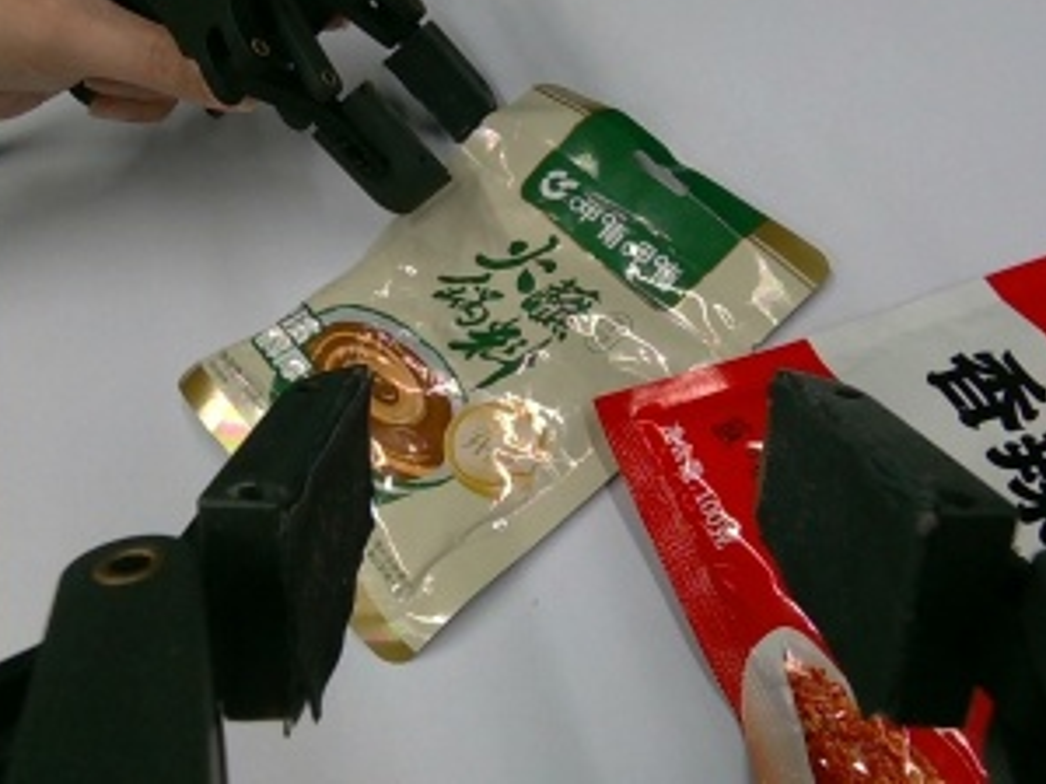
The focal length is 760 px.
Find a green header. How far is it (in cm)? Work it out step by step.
Position in the image: (627, 204)
Endpoints: (599, 256), (676, 161)
Span in the image = √((676 - 599)² + (256 - 161)²) = 122 px
Physical span ≈ 4.3 cm
Distance from the camera = focal length × physical span / span in the image = 760 × 4.3 / 122 = 26.8 cm
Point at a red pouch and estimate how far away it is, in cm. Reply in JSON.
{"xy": [1016, 418], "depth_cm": 20.0}
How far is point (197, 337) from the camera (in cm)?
27.1
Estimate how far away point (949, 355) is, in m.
0.213
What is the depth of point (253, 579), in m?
0.069
